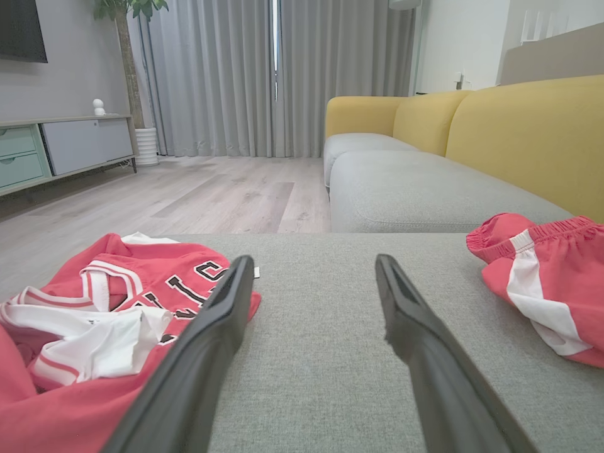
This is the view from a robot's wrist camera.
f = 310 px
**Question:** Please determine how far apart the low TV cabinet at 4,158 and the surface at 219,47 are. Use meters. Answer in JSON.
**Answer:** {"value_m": 2.52}

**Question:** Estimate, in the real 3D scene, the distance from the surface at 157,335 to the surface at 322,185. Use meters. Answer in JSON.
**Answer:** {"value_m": 2.23}

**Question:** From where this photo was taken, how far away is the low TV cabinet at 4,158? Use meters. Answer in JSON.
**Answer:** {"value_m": 1.63}

